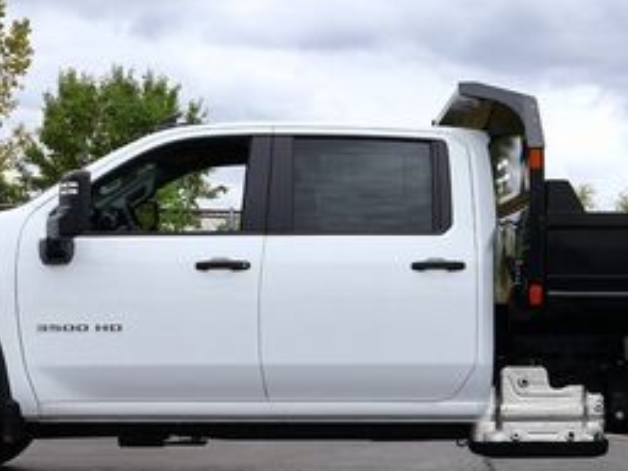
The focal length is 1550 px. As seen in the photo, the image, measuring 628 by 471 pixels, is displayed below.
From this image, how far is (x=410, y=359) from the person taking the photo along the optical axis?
26.6 feet

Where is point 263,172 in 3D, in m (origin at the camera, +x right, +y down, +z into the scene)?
(-0.27, -0.33, 8.32)

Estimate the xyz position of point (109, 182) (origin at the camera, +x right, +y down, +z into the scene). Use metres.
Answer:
(-1.09, -0.28, 8.36)

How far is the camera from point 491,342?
26.8 feet

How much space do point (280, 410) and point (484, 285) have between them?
4.15 ft

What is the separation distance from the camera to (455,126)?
30.1ft

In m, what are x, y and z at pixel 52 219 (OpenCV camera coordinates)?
(-1.35, -0.08, 8.12)

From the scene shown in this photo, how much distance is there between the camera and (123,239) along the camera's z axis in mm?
8222

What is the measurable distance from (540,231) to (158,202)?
2.16 meters

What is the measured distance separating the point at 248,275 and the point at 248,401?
0.67 m

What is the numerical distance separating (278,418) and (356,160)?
1.45 metres

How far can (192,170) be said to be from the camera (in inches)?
339

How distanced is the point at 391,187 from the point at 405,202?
0.38 feet

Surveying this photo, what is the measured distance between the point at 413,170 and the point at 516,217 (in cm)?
61

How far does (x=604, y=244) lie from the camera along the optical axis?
25.9ft

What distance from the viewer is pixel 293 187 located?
27.2 ft

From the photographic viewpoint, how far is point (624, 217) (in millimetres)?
7914

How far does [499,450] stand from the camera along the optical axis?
8.31 m
